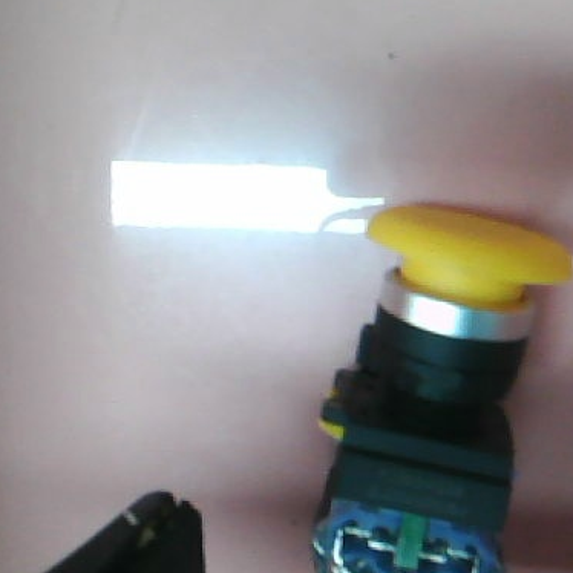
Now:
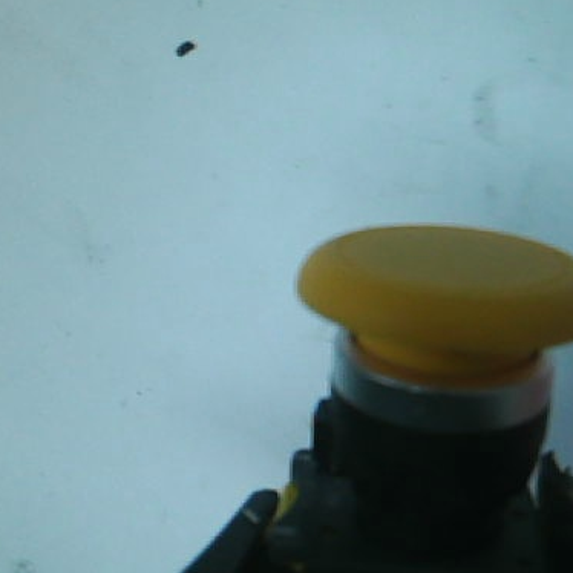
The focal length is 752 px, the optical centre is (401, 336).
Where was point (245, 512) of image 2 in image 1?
on the gripper
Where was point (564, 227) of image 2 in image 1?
out of view
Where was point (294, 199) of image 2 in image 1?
out of view
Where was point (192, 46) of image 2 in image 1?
out of view
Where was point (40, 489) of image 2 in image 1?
out of view
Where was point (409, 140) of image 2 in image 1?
out of view
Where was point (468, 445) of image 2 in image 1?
moved
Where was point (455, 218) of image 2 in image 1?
out of view
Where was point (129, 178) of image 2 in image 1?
out of view
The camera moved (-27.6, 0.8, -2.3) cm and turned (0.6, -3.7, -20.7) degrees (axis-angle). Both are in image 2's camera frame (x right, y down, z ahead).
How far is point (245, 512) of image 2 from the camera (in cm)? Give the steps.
In image 1: it moves with the camera, so can't triangulate
Depth by eye ≈ 9.7 cm
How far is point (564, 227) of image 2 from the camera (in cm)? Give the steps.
In image 1: out of view, so can't triangulate
Depth by eye ≈ 22.3 cm
